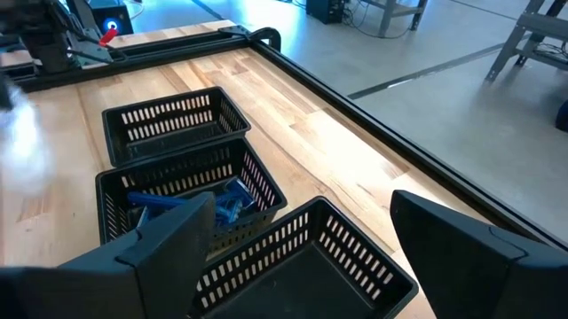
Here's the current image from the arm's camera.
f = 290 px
Teleop check — nudging the hand 220 mm forward, would it still be short of the black basket at pixel (156,127)?
[A] No
[B] Yes
-> B
In this wrist-cam shot, is the black basket at pixel (156,127) right of the fingers?
[A] Yes
[B] No
-> B
